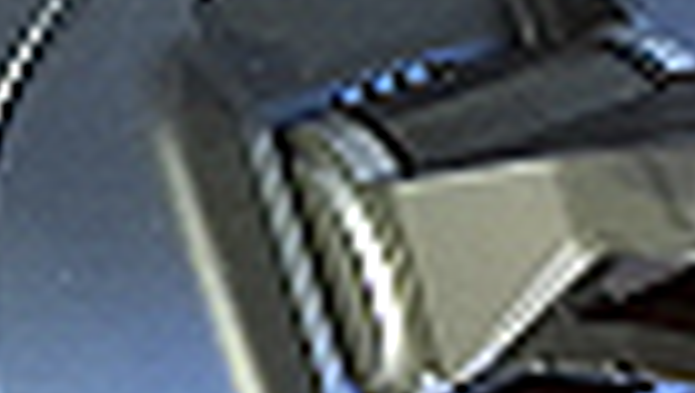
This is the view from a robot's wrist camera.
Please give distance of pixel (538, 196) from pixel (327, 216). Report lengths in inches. 4.6 in.
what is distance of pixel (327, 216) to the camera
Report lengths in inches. 14.4 in.
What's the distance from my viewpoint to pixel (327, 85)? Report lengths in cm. 46.3 cm.
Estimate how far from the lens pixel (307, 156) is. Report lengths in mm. 372 mm.
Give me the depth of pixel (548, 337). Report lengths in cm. 29.9 cm.
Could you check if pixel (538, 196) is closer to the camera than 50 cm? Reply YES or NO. YES.
